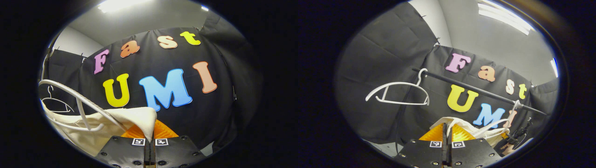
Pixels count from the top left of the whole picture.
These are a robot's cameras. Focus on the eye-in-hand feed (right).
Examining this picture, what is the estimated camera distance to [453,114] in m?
0.760

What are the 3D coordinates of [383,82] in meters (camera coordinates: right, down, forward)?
(-0.682, -0.041, 0.578)

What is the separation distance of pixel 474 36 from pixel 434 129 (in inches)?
86.54

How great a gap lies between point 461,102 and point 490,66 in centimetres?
67.9

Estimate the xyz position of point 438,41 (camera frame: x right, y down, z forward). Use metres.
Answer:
(-0.159, -0.891, 1.119)

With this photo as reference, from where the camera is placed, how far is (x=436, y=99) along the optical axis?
83.4 centimetres

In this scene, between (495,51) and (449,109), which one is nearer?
(449,109)

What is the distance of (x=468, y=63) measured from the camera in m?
0.930

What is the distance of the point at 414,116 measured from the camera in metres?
0.805

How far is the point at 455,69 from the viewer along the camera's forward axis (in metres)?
0.929

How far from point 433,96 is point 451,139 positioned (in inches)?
31.24

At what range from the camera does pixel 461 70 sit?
91.7cm

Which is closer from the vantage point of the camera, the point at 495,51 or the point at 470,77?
the point at 470,77

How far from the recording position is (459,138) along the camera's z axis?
76 millimetres

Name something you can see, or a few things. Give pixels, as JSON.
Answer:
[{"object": "black rail", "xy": [474, 89]}]

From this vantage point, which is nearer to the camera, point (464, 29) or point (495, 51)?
point (464, 29)

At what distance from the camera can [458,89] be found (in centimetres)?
82.6

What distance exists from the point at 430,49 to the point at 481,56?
800 mm
